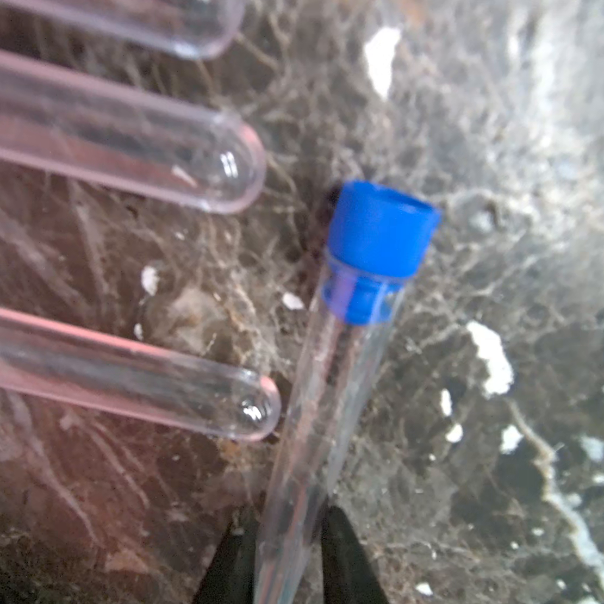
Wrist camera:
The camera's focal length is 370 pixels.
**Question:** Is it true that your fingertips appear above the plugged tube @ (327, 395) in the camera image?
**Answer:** No.

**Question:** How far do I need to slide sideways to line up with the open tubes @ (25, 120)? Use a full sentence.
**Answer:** The horizontal offset in the image from the tool tip to the open tubes @ (25, 120) is 1.8 in left.

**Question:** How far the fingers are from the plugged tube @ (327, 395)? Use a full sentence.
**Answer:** The distance from the fingertips to the plugged tube @ (327, 395) is 1.6 in.

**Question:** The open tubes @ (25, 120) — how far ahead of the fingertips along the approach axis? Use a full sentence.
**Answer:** Ignoring sideways offset, the open tubes @ (25, 120) are ahead of the fingertips along the gripper's axis by 0.3 in.

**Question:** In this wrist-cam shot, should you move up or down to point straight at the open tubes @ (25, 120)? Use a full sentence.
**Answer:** In the gripper's camera frame, the direction toward the open tubes @ (25, 120) is up.

